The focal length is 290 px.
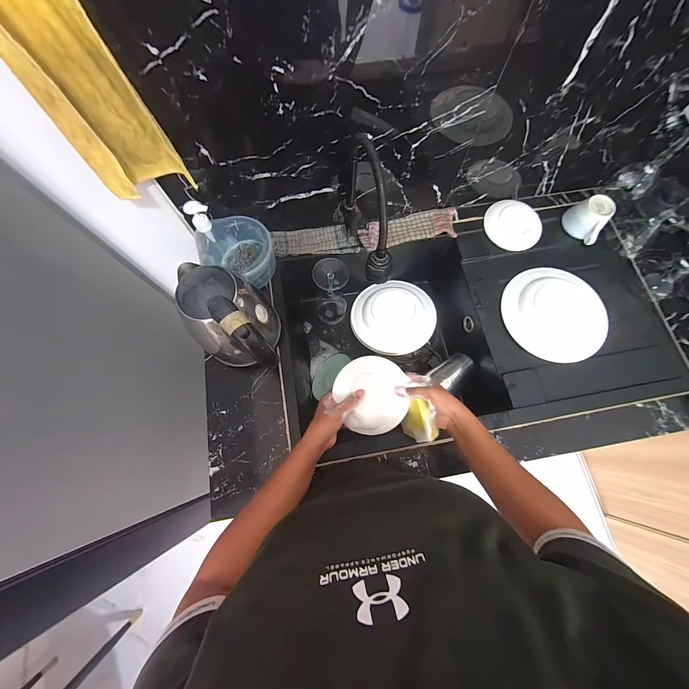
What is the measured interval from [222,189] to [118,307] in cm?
32.4

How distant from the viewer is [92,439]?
1.785 feet

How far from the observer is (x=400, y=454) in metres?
0.57

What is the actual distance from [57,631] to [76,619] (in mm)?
60

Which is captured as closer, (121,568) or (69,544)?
(69,544)

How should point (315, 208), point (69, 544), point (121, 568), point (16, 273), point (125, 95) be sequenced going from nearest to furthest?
point (125, 95), point (16, 273), point (69, 544), point (121, 568), point (315, 208)

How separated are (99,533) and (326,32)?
2.879ft

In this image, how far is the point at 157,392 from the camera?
66.9 centimetres

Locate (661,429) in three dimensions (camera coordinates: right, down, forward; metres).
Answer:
(0.635, 0.171, 0.582)

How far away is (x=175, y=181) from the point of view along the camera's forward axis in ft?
1.77

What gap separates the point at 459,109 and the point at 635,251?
1.866 feet

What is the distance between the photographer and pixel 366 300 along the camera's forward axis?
0.79 meters

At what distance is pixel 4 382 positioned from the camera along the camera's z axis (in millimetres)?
414

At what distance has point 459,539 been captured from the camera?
24.9cm

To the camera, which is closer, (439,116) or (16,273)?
(16,273)

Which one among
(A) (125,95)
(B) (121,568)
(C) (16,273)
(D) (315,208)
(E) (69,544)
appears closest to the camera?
(A) (125,95)

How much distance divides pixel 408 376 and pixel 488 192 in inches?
20.46

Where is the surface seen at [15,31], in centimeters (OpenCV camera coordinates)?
(-34.5, -32.9, 30.5)

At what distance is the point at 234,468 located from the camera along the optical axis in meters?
0.56

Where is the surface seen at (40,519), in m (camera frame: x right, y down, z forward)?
(-0.473, 0.273, 0.453)

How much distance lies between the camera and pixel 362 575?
9.31 inches

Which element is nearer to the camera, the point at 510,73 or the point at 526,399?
the point at 510,73

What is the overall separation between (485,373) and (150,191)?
782 millimetres
